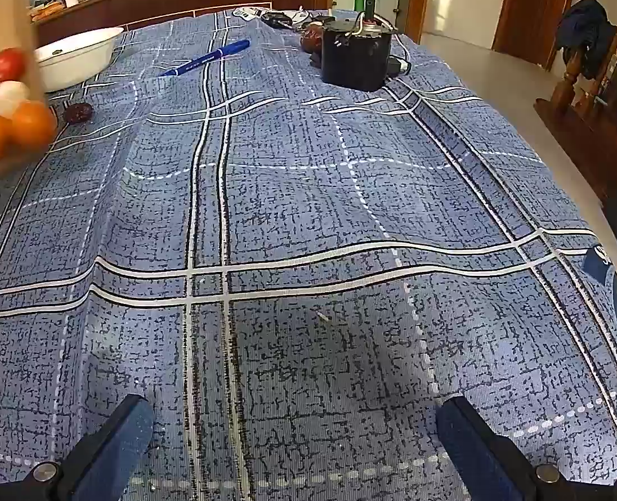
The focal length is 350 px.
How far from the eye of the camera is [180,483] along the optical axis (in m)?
0.087

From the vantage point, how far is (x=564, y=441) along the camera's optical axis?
0.083m

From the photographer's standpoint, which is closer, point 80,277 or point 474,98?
point 80,277

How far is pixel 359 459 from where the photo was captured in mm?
95

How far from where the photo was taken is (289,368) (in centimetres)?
11.6

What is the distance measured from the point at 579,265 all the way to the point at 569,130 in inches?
111.18

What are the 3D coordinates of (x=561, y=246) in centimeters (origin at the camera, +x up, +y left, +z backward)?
(0.7, -13.0, -14.3)

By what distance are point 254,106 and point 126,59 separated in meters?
0.265

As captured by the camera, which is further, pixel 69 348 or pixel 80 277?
pixel 80 277

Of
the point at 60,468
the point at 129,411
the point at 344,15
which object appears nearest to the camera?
the point at 60,468

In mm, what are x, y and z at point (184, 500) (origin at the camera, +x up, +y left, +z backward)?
(-78, 39, -83)

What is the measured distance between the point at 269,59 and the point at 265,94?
0.309ft

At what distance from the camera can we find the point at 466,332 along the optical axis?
4.68 inches

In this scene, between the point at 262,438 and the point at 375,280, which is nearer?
the point at 262,438

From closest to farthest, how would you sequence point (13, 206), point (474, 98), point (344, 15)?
point (13, 206), point (474, 98), point (344, 15)

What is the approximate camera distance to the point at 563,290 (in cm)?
12.6

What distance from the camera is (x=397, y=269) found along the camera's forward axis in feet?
0.457

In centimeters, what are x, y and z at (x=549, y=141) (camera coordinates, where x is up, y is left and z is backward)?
(82.5, -167.5, -190.7)

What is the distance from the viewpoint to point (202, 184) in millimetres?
181

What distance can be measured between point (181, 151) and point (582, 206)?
2.065m

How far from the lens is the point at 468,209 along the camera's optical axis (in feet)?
0.568

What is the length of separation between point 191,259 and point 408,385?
0.343 ft

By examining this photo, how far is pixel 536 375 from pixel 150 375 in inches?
5.70
